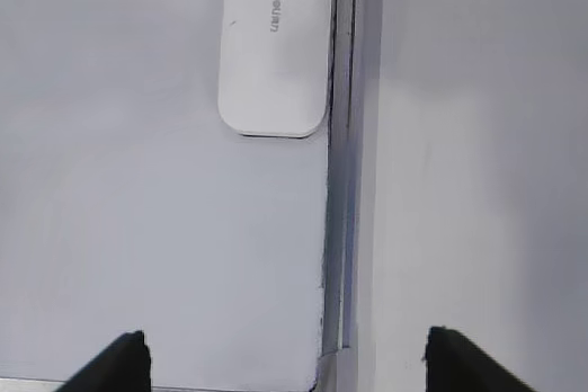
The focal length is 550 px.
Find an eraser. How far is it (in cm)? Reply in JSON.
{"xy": [275, 68], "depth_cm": 31.5}
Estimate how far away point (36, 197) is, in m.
0.341
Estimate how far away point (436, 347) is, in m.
0.111
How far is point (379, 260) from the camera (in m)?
0.332
